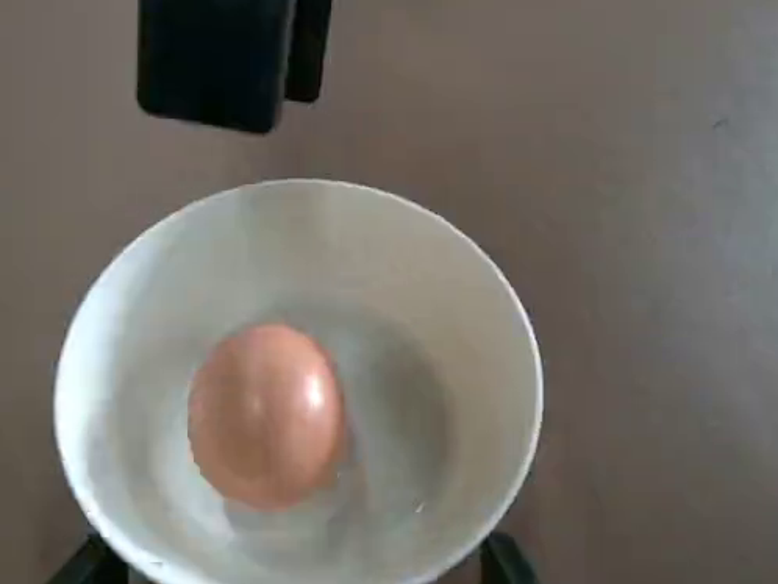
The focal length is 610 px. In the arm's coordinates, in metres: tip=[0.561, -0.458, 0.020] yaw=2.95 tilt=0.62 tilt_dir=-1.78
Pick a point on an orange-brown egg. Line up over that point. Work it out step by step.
Orange-brown egg: at (266, 417)
Where the gripper would land: (310, 551)
Gap right in the picture ~ -0.010 m
Gap up in the picture ~ 0.026 m
Picture right, in the arm's axes = (cos(yaw), sin(yaw)) = (cos(2.95), sin(2.95)) = (-0.982, 0.190)
Picture up, in the arm's axes = (-sin(yaw), cos(yaw)) = (-0.190, -0.982)
Move = gap right * picture right + gap up * picture up = -0.010 * (-0.982, 0.190) + 0.026 * (-0.190, -0.982) = (0.005, -0.027) m
New position = tip + move = (0.561, -0.458) + (0.005, -0.027) = (0.566, -0.485) m
Length of the move = sqrt(0.005**2 + (-0.027)**2) = 0.027 m
Lined up before the move (within 0.02 m)? 0.027 >= 0.02, so no
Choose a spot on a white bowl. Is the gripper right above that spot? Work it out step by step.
White bowl: at (464, 299)
Where the gripper would land: (310, 551)
Gap right in the picture ~ 0.043 m
Gap up in the picture ~ 0.062 m
Picture right, in the arm's axes = (cos(yaw), sin(yaw)) = (cos(2.95), sin(2.95)) = (-0.982, 0.190)
Picture up, in the arm's axes = (-sin(yaw), cos(yaw)) = (-0.190, -0.982)
Move = gap right * picture right + gap up * picture up = 0.043 * (-0.982, 0.190) + 0.062 * (-0.190, -0.982) = (-0.054, -0.053) m
New position = tip + move = (0.561, -0.458) + (-0.054, -0.053) = (0.507, -0.511) m
Length of the move = sqrt((-0.054)**2 + (-0.053)**2) = 0.076 m
Lined up (within 0.02 m)? 0.076 >= 0.02, so no
